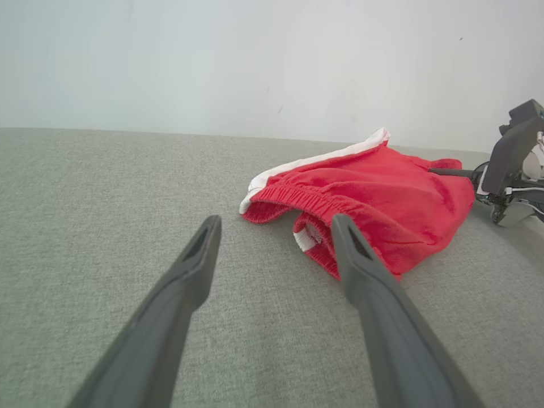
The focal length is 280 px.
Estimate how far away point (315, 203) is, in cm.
18.2
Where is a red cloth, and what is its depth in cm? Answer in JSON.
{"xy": [407, 204], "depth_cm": 22.5}
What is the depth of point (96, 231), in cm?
19.4
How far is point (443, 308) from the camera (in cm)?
19.2
